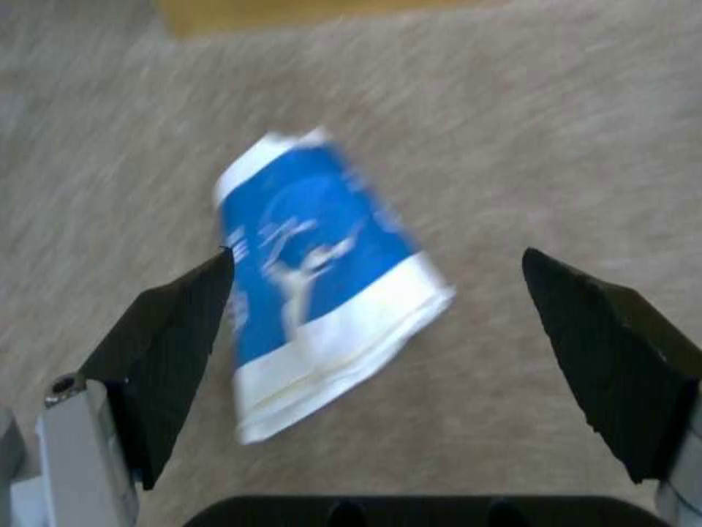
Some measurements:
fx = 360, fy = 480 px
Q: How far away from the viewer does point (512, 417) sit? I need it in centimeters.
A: 17.1 centimeters.
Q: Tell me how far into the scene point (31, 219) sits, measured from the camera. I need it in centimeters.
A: 23.4 centimeters.
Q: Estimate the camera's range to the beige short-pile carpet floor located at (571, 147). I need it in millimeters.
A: 220 millimeters.
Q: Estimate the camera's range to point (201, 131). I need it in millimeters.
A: 249 millimeters.
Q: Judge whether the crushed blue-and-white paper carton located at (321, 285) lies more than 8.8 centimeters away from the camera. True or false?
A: True.
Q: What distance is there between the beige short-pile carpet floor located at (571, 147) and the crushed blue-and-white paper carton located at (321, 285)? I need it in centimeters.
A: 16.9 centimeters.
